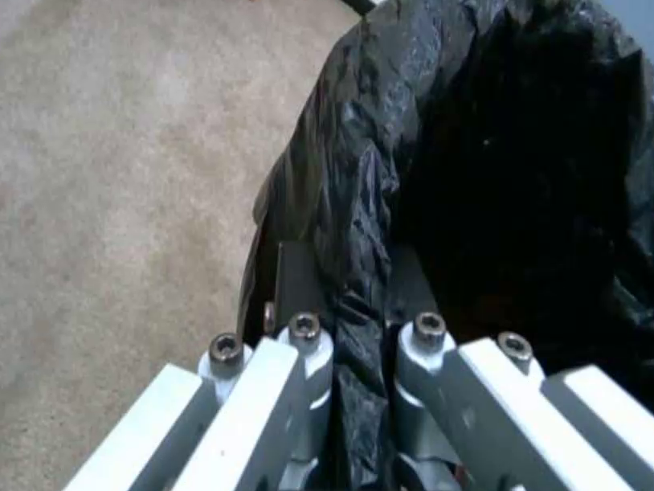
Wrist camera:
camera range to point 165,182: 54.1 cm
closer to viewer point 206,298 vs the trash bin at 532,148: the trash bin at 532,148
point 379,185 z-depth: 11.1 cm
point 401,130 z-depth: 11.6 cm
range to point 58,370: 36.6 cm
